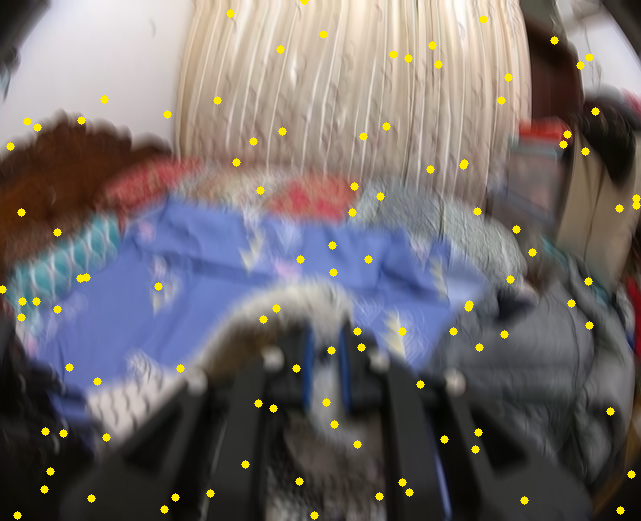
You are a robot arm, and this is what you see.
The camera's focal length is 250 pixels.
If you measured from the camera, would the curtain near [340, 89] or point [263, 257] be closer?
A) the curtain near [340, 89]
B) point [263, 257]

B) point [263, 257]

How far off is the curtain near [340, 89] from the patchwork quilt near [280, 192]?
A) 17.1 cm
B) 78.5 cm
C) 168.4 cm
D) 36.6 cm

B) 78.5 cm

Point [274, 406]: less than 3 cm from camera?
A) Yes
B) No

B) No

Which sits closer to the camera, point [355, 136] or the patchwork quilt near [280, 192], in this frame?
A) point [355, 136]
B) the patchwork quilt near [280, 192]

B) the patchwork quilt near [280, 192]

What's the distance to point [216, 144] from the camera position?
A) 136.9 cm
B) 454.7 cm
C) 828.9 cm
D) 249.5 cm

A) 136.9 cm

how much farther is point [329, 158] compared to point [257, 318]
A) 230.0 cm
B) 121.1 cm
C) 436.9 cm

B) 121.1 cm

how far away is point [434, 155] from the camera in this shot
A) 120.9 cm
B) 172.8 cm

A) 120.9 cm

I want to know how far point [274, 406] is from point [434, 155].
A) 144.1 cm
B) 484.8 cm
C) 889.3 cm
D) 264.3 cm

A) 144.1 cm

